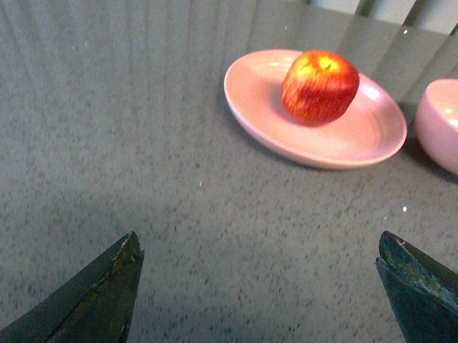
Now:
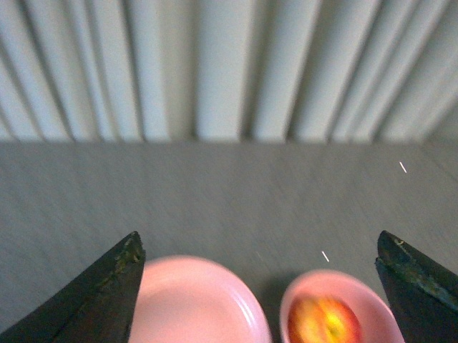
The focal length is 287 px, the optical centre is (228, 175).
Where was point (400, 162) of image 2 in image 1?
out of view
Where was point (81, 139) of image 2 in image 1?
out of view
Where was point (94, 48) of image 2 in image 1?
out of view
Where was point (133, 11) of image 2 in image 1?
out of view
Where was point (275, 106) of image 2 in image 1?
out of view
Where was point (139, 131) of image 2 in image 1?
out of view
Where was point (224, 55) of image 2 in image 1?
out of view
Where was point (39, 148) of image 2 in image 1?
out of view
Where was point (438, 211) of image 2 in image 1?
out of view
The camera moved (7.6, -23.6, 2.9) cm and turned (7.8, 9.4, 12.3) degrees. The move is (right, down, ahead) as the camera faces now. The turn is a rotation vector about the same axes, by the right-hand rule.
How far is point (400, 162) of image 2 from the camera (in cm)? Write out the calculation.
In image 1: out of view, so can't triangulate
Estimated depth ~ 68.0 cm
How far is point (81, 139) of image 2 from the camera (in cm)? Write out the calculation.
In image 1: out of view, so can't triangulate
Estimated depth ~ 57.9 cm
